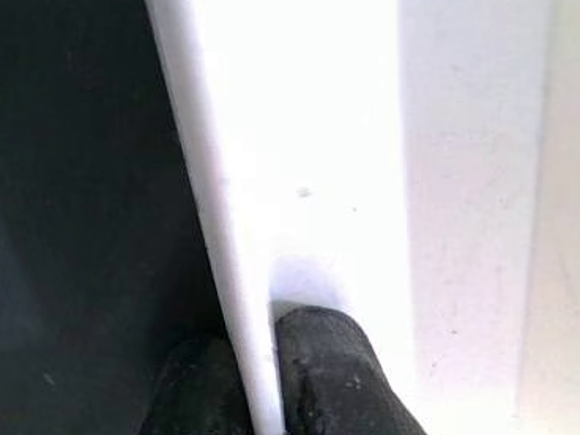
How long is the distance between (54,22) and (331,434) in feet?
0.188

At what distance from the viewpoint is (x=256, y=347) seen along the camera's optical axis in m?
0.078

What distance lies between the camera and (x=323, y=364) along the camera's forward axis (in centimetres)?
7.4

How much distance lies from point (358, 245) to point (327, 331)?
0.104 ft

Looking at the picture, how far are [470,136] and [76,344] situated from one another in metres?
0.072

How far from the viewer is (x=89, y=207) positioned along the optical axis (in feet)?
0.289

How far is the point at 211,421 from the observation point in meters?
0.068

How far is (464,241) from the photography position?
0.117 m

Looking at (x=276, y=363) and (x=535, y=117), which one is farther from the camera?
(x=535, y=117)

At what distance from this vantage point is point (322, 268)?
0.349ft

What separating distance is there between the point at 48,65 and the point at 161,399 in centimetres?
4.3

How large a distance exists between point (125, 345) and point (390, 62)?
0.194 ft

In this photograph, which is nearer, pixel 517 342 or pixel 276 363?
pixel 276 363

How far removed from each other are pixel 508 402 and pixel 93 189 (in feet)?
0.320

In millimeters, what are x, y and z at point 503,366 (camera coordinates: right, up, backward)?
(42, -30, -133)

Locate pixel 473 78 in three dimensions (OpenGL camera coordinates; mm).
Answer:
(28, 22, -109)

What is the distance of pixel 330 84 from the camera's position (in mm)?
98

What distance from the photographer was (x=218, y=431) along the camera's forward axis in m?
0.067

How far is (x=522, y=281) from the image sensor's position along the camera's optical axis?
12.5 centimetres

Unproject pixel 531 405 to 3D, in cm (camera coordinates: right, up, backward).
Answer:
(4.9, -3.9, -13.9)
